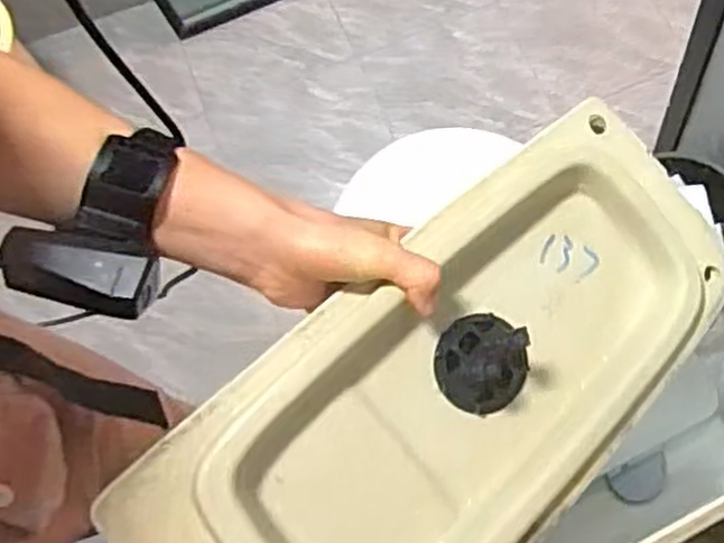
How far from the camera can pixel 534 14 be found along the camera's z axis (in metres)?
1.60

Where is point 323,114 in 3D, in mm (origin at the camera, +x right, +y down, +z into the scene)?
(-71, -325, 1637)

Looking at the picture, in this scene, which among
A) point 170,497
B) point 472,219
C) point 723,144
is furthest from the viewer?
point 723,144

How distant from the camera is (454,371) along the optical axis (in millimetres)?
488

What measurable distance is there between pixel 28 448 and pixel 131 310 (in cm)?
15.1

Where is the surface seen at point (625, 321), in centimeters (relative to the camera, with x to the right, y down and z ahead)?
(17.8, 3.4, 51.1)

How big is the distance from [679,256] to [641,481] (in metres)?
0.41

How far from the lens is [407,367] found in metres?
0.50

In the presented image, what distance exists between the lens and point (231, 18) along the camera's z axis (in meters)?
1.71

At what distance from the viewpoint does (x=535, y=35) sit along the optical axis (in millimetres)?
1592

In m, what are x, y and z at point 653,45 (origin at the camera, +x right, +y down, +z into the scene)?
(0.600, -0.463, 1.486)

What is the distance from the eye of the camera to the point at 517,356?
48.3cm

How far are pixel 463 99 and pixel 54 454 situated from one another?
1.17 metres

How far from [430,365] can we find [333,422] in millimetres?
64

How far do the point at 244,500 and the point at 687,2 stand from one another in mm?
1426

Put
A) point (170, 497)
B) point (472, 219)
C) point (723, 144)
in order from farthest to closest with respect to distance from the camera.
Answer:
1. point (723, 144)
2. point (472, 219)
3. point (170, 497)

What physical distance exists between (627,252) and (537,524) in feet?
0.60

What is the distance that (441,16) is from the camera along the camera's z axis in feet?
5.39

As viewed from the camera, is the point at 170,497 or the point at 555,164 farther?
the point at 555,164

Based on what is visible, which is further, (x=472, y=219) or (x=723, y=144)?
(x=723, y=144)

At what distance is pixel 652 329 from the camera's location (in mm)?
508

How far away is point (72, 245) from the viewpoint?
0.45 m
